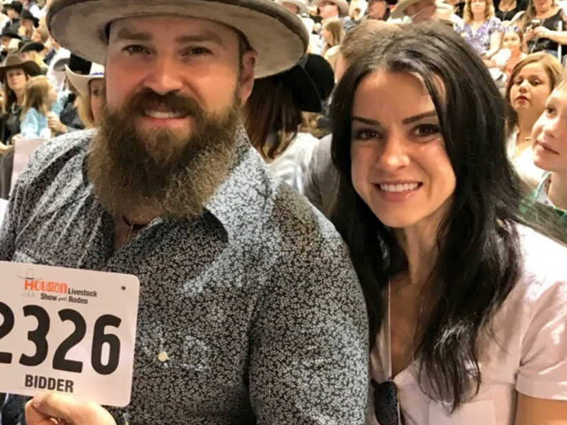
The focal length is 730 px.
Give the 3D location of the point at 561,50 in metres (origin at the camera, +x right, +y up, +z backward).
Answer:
(2.76, 1.61, -7.34)

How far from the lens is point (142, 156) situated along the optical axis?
1446 mm

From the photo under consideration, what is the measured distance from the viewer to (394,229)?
1594 millimetres

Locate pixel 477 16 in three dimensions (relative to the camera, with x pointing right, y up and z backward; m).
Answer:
(2.16, 2.18, -8.16)

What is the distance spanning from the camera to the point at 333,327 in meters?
1.33

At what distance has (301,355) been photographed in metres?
1.32

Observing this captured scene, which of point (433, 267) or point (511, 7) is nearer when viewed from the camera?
point (433, 267)

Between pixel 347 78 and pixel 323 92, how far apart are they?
1.44m

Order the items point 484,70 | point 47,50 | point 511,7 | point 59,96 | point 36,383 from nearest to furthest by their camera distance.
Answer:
point 36,383
point 484,70
point 59,96
point 511,7
point 47,50

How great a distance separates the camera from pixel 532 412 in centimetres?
136

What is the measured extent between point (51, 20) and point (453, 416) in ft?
3.90

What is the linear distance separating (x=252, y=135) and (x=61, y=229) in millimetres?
1316

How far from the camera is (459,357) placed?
139cm

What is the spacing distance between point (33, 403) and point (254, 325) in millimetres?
414

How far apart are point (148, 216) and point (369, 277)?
1.58 ft

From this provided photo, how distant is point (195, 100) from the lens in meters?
1.43

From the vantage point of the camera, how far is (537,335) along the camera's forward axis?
1364mm

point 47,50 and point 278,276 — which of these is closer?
point 278,276

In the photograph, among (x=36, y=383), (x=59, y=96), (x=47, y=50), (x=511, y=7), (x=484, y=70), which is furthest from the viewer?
(x=47, y=50)

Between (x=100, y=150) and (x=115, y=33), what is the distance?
0.81 feet

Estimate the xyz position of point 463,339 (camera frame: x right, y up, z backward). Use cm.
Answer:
(34, -24, -140)

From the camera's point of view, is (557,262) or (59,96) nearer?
(557,262)

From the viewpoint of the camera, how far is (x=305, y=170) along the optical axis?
2.87 m
